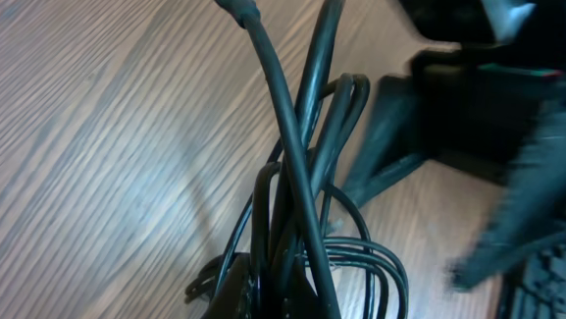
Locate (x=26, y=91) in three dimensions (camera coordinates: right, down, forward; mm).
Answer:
(-224, -59, 268)

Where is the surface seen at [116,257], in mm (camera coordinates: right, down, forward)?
(-138, 81, 258)

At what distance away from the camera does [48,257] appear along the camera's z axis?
24.3 centimetres

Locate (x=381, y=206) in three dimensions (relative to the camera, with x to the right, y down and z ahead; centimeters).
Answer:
(10.6, 5.1, 35.0)

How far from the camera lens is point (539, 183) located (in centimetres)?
12.0

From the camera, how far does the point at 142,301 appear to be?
0.255 metres

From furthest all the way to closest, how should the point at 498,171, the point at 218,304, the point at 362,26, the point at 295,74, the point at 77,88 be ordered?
the point at 362,26 → the point at 295,74 → the point at 77,88 → the point at 498,171 → the point at 218,304

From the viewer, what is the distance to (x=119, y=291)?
0.252 meters

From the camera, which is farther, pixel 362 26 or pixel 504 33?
pixel 362 26

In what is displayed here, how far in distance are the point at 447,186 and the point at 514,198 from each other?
288 millimetres

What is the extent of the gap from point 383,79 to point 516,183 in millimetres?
91

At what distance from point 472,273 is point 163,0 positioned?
1.180ft

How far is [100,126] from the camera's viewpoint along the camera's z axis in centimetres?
28.0

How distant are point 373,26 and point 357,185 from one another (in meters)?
0.321

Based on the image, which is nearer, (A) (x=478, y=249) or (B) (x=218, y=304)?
(B) (x=218, y=304)

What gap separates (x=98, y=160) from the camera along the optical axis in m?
0.273

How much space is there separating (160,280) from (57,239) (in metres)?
0.088

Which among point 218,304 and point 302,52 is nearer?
point 218,304

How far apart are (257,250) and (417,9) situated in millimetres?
132

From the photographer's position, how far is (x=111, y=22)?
30.9 centimetres

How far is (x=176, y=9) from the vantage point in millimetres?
335

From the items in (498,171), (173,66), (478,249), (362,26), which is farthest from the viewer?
(362,26)

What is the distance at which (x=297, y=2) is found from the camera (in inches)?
15.34
